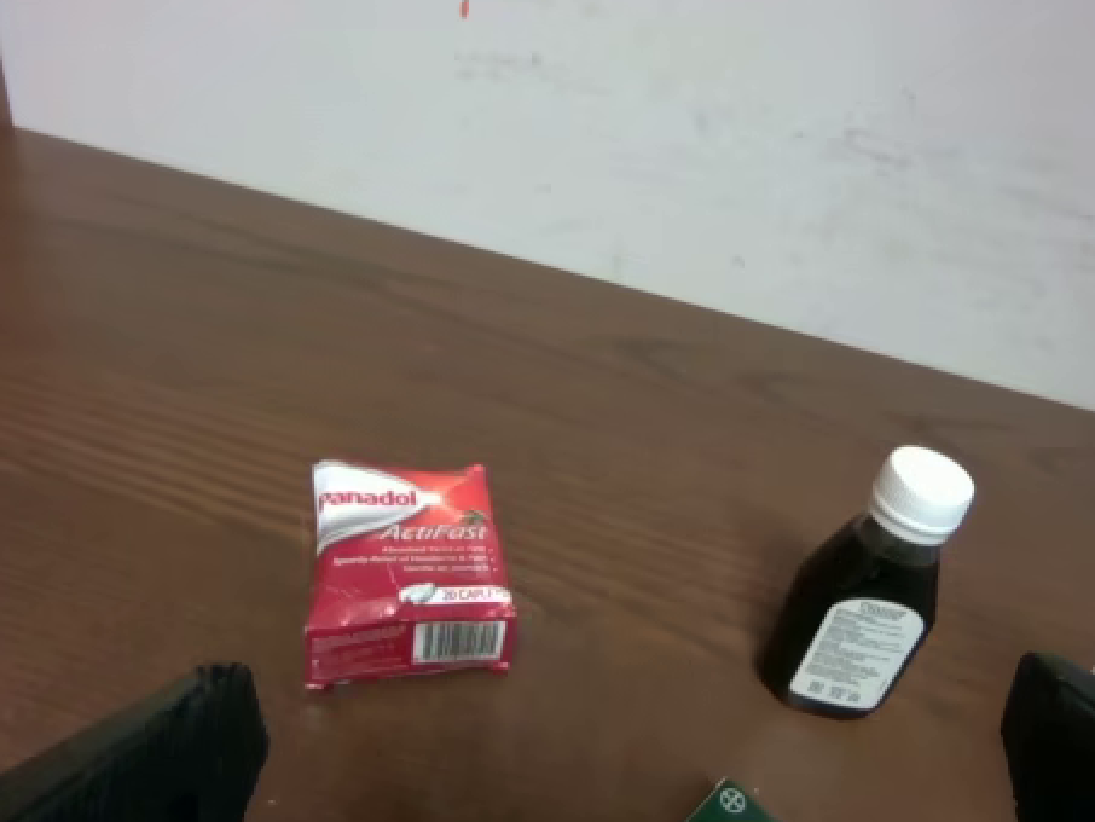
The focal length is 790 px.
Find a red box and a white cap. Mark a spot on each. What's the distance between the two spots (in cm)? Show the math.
Red box: at (412, 612), depth ≈ 26.5 cm
White cap: at (924, 489), depth ≈ 25.5 cm
Offset across the image ≈ 17.5 cm
Depth offset = 26.5 - 25.5 = 1.0 cm
Total distance = sqrt(offset across the image^2 + depth offset^2) = sqrt(17.5^2 + 1.0^2) = 17.5 cm
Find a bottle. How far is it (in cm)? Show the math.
Pixel: (859, 612)
Edge pixels: (819, 549), (932, 623)
Apparent size = sqrt((932 - 819)^2 + (623 - 549)^2) = 135 px
True size ≈ 4.7 cm
Depth = focal length * true size / apparent size = 790 * 4.7 / 135 = 27.5 cm
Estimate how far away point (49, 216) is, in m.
0.520
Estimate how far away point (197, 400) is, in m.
0.390
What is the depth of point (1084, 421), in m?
0.592
